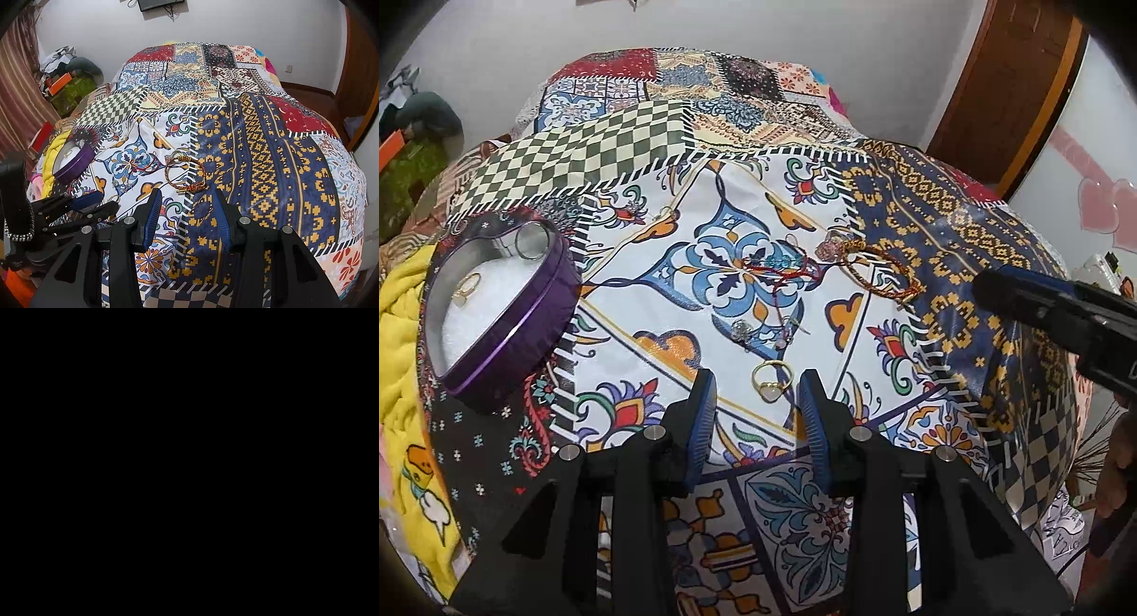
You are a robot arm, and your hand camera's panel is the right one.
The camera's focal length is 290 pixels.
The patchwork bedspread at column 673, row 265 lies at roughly 157 millimetres from the camera.
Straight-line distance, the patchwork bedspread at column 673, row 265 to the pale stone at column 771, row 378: 81 millimetres.
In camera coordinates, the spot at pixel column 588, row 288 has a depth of 141 millimetres.
